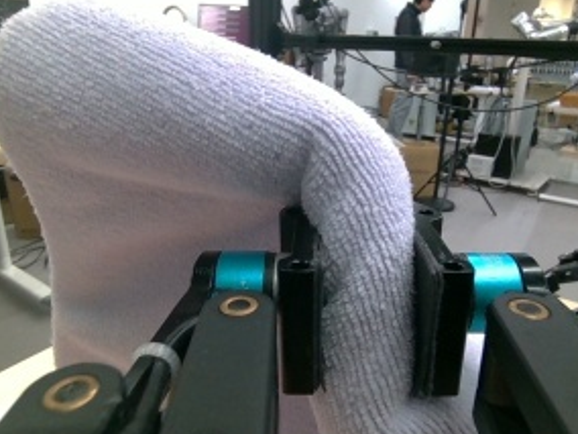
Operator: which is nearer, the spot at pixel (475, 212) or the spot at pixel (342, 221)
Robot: spot at pixel (342, 221)
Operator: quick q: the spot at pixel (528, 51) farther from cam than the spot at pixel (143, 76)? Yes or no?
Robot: yes
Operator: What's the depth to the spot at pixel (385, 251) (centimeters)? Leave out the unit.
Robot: 8.6
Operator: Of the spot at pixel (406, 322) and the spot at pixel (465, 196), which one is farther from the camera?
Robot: spot at pixel (465, 196)
